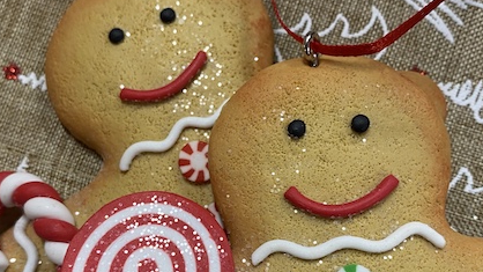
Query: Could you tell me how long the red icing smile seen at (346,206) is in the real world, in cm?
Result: 1.9 cm.
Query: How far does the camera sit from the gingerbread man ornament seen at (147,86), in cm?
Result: 20.9 cm.
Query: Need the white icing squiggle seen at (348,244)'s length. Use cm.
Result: 3.4 cm.
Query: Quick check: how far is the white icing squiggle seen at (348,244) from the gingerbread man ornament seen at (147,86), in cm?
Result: 5.3 cm.
